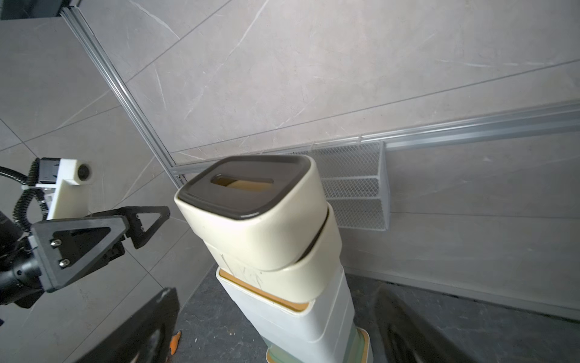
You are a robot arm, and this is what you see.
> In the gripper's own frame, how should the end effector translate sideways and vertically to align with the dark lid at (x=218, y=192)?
In the end effector's frame, pointing the fingers straight at the dark lid at (x=218, y=192) calls for a shift of 75 mm to the left and 31 mm down.
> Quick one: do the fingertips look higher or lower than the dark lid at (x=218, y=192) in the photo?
In the photo, the fingertips appear lower than the dark lid at (x=218, y=192).
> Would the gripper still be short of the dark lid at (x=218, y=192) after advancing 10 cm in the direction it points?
yes
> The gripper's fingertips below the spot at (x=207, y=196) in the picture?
Yes.
